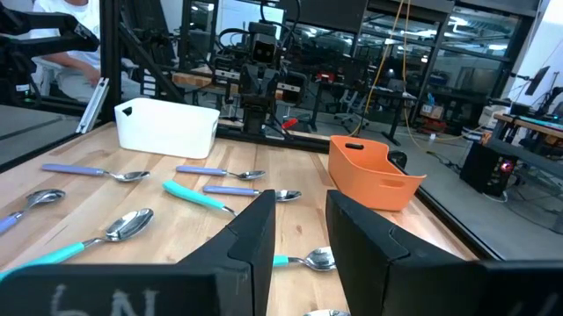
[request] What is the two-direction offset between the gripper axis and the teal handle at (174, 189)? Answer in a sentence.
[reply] To center the teal handle at (174, 189) on the tool axis, the gripper moves 6 inches to the left and 5 inches down.
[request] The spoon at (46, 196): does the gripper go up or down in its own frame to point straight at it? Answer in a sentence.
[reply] To aim directly at the spoon at (46, 196), the end effector must shift, in its own frame, down.
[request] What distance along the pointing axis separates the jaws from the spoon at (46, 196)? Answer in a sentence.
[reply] Along the tool axis, the spoon at (46, 196) sits beyond the tool tip by 9 inches.
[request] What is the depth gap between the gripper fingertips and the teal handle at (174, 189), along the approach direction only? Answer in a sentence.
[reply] In the gripper's forward direction, the gap from the tips to the teal handle at (174, 189) measures 11 inches.
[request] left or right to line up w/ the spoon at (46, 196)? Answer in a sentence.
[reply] To line up with the spoon at (46, 196), the gripper must shift left.
